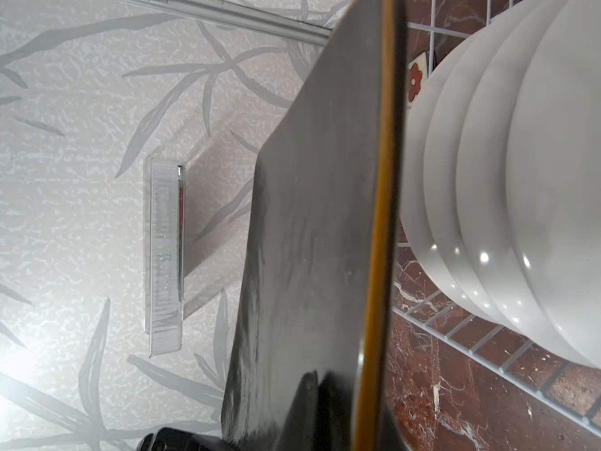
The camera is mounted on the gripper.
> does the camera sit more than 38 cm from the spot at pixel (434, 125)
No.
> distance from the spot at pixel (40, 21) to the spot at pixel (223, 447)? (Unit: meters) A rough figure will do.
Approx. 0.74 m.
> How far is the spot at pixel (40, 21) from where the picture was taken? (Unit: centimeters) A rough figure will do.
Approx. 59 cm.
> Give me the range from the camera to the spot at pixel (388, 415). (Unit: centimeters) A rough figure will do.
Approx. 7 cm.
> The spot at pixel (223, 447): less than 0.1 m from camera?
No.
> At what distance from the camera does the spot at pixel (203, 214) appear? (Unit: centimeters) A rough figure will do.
Approx. 73 cm.
